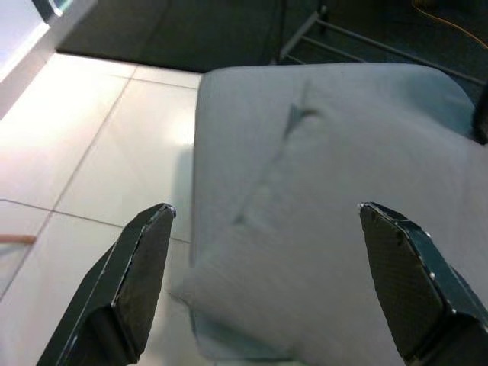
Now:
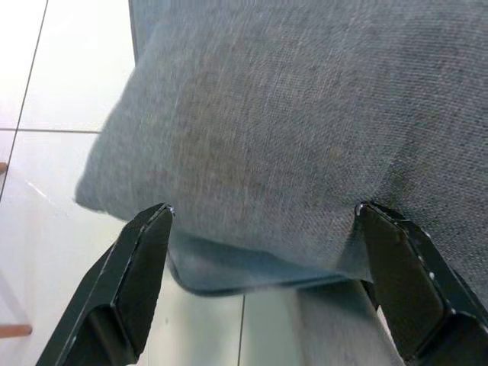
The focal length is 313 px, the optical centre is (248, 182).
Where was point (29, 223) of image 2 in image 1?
[42, 291]
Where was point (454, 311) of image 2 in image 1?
on the gripper
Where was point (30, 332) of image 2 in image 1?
out of view
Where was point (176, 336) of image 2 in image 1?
out of view
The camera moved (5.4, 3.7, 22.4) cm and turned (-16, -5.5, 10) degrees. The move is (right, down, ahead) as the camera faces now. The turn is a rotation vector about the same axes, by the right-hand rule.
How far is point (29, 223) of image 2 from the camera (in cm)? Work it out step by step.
Match in image 1: (42, 291)
Lens distortion: small
Without the rotation = (42, 291) rotated by (16, 5.5, -10) degrees = (106, 224)
Shift in x = 106 - 29 = 77 px
Pixels from centre = 106 - 248 = -142 px
Depth = (focal length * move right - pixels from centre * move ahead) / shift = (313 * 5.4 - (-142) * 22.4) / 77 = (1690.2 - (-3180.8)) / 77 = 4871 / 77 = 63.3 cm
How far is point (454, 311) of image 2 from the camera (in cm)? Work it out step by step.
Match in image 1: it moves with the camera, so can't triangulate
Depth by eye ~ 6.5 cm
